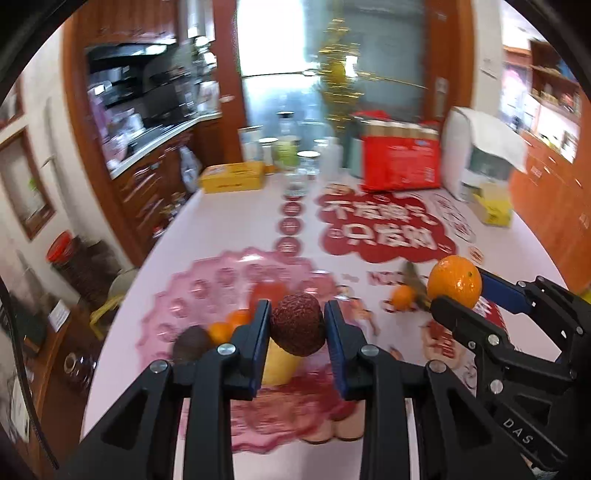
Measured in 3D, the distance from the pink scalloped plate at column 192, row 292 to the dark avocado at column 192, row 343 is 9.6cm.
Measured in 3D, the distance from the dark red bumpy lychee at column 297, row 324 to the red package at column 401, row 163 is 59.2cm.
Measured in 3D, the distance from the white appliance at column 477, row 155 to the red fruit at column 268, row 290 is 67.2cm.
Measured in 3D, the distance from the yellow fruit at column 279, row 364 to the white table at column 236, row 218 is 38.0cm.
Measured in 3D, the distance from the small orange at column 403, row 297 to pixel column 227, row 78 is 75.2cm.
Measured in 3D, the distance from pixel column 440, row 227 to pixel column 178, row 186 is 180.3cm.
